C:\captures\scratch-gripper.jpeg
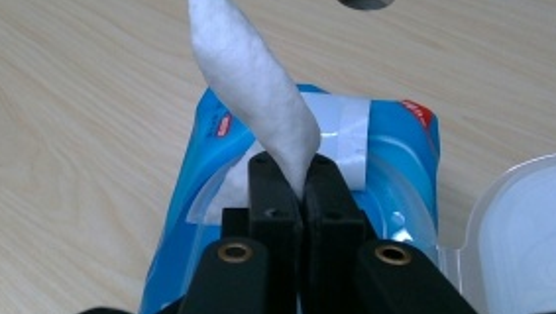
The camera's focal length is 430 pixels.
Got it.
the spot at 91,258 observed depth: 0.217 meters
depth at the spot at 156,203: 0.237 meters
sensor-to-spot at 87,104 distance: 0.283 meters
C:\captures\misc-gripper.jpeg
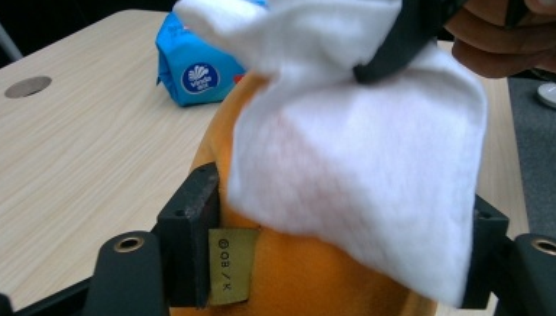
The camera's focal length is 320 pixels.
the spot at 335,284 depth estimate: 0.072 meters
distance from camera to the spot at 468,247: 0.067 meters
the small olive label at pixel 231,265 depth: 0.078 meters
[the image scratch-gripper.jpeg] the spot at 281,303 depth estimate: 0.078 meters
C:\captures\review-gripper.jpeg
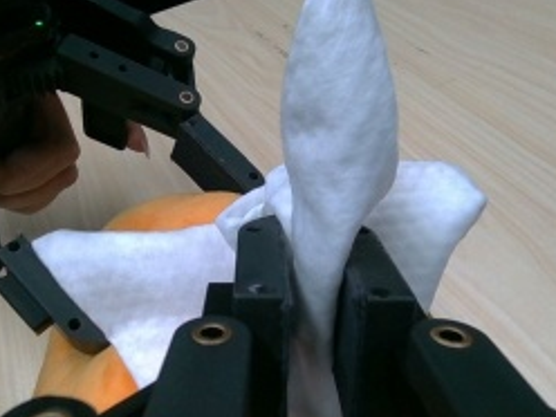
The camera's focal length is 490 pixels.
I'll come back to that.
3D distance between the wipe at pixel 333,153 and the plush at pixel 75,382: 0.078 meters
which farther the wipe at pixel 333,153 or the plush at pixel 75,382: The plush
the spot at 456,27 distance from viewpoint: 0.383 meters
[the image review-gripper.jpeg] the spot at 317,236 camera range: 0.081 meters
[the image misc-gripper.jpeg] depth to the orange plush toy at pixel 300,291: 0.073 meters
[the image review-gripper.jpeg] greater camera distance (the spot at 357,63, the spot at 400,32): The spot at 400,32
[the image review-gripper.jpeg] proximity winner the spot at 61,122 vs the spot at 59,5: The spot at 59,5
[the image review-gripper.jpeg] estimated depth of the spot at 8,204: 0.197 meters
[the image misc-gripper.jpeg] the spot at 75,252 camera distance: 0.214 meters
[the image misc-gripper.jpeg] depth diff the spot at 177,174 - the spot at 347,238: 0.178 meters
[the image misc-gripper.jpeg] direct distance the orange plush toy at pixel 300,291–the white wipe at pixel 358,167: 0.033 meters
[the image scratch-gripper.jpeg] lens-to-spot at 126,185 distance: 0.243 meters
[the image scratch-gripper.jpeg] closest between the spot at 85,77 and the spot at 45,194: The spot at 45,194
